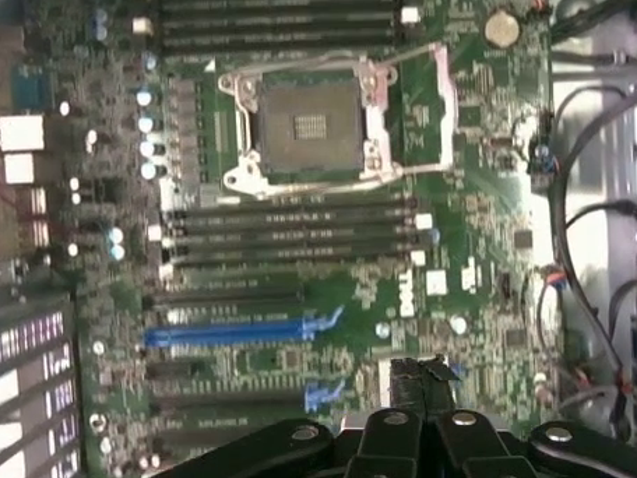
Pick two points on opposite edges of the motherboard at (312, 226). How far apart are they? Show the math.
Real span ~ 27.7 cm
Edges: (66, 238), (545, 216)
Span in pixels = sqrt((545 - 66)**2 + (238 - 216)**2) = 480 px
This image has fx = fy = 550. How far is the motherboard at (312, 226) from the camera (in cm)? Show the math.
Distance from the camera = focal length * real span / span in pixels = 550 * 27.7 / 480 = 31.7 cm
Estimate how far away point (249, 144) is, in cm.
31.4
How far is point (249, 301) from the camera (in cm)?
31.6
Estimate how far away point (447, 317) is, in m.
0.325
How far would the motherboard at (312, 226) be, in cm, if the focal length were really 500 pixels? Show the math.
Distance from the camera = focal length * real span / span in pixels = 500 * 27.7 / 480 = 28.9 cm
